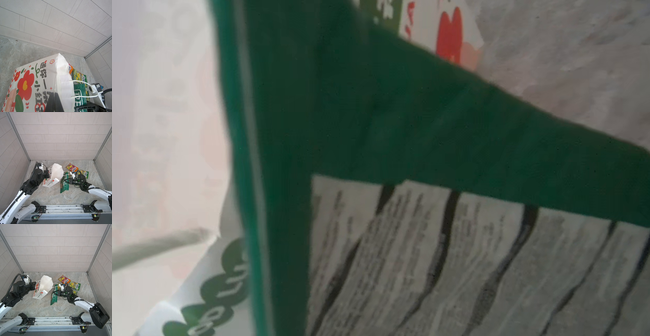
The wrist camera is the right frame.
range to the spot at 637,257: 0.168 m
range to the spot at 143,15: 0.175 m
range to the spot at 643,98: 0.249 m
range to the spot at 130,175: 0.179 m
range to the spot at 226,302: 0.106 m
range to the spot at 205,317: 0.105 m
